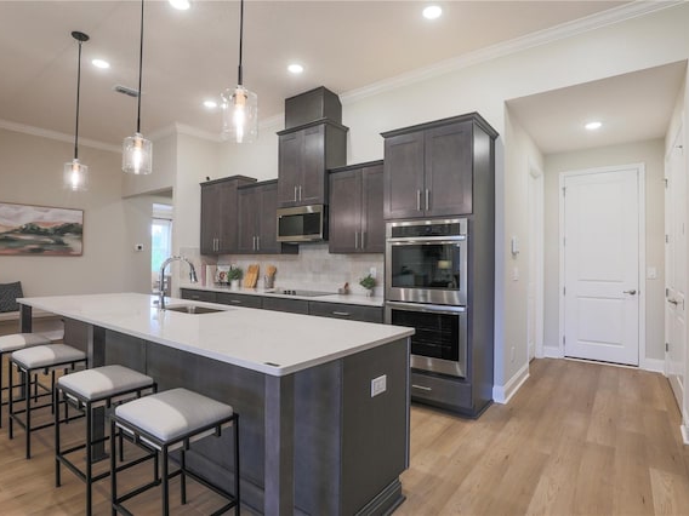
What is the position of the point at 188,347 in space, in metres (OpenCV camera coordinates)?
(-0.64, 0.37, 1.63)

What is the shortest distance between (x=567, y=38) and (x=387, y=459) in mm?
3390

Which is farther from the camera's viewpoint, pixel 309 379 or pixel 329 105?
pixel 329 105

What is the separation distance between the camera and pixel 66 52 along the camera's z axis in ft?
12.2

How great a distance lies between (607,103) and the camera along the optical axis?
3.38 m

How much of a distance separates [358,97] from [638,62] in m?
2.58

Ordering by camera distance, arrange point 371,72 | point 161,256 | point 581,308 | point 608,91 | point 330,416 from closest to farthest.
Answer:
point 330,416, point 608,91, point 371,72, point 581,308, point 161,256

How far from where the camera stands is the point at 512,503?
2.02 metres

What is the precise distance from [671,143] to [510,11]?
208cm

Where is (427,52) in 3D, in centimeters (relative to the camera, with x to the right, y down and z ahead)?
(75, -186, 352)

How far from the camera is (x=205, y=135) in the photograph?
19.6 ft

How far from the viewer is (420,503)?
2014 millimetres

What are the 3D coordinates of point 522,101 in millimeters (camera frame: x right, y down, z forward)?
(1558, -1377, 3388)

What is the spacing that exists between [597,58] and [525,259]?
77.2 inches

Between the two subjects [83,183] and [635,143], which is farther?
[635,143]

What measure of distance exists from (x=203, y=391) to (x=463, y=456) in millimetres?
1673

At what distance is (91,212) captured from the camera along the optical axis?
637 cm

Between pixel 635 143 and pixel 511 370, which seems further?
pixel 635 143

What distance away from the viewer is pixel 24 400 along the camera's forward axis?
3.35 metres

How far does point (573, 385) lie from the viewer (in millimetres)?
3854

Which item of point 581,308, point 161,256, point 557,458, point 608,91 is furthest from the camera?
point 161,256

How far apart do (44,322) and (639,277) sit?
8.04 m

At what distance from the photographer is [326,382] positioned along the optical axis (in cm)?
167
